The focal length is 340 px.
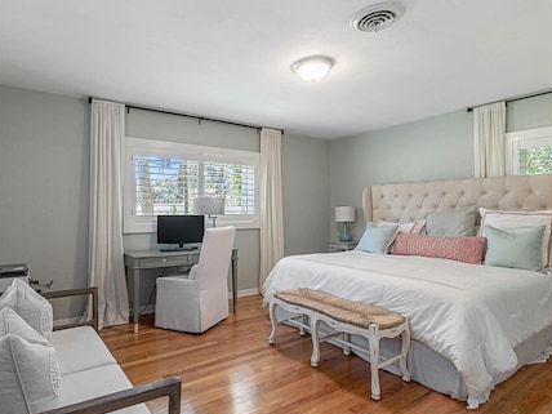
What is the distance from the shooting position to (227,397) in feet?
7.40

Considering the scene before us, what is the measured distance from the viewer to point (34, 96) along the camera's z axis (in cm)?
327

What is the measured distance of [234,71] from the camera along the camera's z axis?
3049 millimetres

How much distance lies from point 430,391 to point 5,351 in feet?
8.49

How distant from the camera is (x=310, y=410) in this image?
7.14ft

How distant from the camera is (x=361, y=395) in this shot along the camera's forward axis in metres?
2.41

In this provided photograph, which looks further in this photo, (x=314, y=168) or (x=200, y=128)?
(x=314, y=168)

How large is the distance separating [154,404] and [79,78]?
2861 mm

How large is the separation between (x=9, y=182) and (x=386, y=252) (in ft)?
13.8

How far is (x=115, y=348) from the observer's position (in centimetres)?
293

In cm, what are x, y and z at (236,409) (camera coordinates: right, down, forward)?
(-26, 128, 213)

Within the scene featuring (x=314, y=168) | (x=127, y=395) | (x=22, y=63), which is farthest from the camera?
(x=314, y=168)

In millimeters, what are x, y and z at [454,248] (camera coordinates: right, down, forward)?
(1749, 420, 3724)

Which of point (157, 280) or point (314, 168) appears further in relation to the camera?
point (314, 168)

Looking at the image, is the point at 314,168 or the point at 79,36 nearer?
the point at 79,36

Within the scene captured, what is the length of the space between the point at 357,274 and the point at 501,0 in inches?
81.7

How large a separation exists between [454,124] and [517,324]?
273 cm

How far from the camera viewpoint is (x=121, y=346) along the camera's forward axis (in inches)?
118

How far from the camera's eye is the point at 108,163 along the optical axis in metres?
3.62

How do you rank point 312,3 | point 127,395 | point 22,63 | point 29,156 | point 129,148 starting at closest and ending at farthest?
1. point 127,395
2. point 312,3
3. point 22,63
4. point 29,156
5. point 129,148

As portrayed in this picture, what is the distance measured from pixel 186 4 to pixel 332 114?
110 inches

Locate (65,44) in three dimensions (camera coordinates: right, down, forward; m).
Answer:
(-1.60, -1.23, 2.41)

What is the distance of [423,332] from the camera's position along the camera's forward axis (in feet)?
8.26
